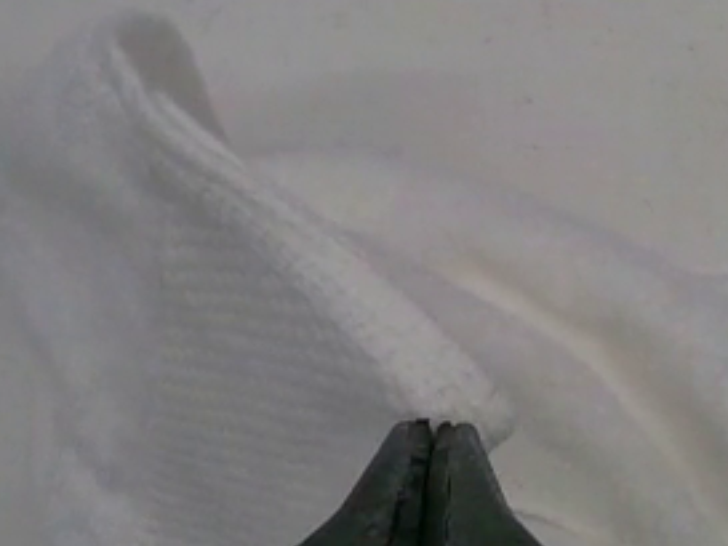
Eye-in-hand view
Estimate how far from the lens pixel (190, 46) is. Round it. 39 cm
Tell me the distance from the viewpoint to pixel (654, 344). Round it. 32 cm
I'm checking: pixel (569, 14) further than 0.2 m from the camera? yes
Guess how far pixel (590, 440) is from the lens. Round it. 32 cm
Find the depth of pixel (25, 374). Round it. 36 cm
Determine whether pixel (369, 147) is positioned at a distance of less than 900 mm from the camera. yes
